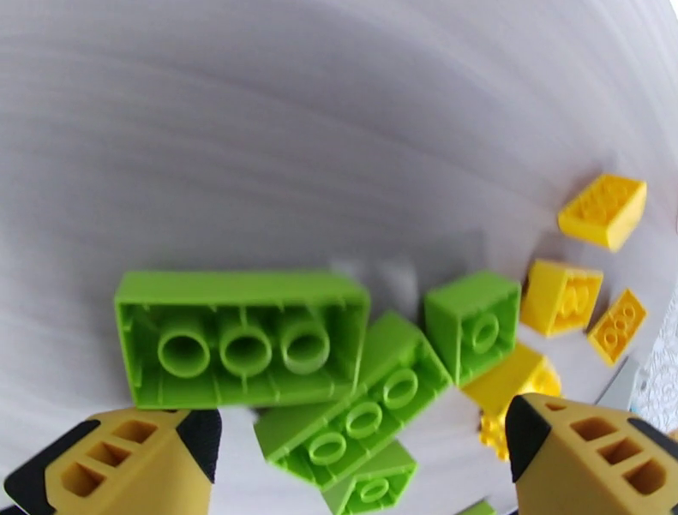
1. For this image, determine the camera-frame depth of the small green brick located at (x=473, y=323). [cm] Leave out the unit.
12.0
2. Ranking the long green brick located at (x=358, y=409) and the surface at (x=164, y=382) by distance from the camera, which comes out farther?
long green brick located at (x=358, y=409)
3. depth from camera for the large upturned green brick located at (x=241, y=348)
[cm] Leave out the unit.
8.8
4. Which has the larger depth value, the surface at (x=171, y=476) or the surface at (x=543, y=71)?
surface at (x=543, y=71)
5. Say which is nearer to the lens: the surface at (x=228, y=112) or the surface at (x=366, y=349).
surface at (x=228, y=112)
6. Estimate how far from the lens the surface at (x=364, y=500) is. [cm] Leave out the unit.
12.3
